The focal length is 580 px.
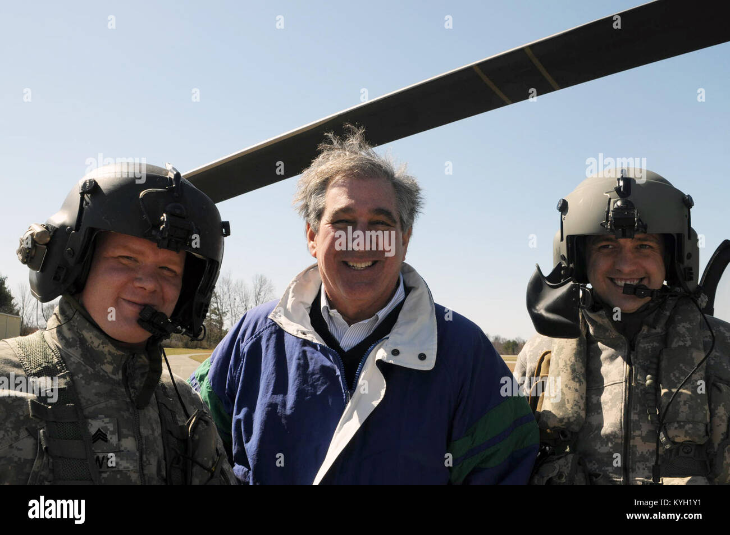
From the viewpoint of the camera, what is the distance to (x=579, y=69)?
2141 millimetres

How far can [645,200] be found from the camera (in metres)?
2.92

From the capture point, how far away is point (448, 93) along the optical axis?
2355mm

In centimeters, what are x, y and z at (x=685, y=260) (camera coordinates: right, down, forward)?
(163, -4, 294)

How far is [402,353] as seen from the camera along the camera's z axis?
2381mm

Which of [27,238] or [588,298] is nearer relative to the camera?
[27,238]

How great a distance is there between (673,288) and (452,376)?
51.6 inches

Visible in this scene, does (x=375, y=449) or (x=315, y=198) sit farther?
(x=315, y=198)

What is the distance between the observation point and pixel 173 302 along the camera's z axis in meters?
2.16

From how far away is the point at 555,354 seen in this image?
2.98 meters

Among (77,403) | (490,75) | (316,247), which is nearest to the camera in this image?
(77,403)

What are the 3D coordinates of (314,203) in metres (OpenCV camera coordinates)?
(-0.24, -0.31, 2.76)

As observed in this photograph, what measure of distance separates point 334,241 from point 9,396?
1375 millimetres

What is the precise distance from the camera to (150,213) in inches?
82.2

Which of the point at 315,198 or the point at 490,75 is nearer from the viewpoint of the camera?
the point at 490,75

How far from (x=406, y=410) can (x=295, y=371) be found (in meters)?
0.51

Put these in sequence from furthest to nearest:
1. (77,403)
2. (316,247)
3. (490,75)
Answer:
(316,247), (490,75), (77,403)

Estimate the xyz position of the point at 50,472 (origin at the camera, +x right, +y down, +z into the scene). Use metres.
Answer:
(-0.94, 0.61, 1.73)

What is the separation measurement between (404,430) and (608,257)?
143cm

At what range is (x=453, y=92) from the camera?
2.35 m

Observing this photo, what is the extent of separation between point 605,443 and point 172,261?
203 cm

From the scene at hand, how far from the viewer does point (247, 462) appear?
2.48m

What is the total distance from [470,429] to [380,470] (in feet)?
1.31
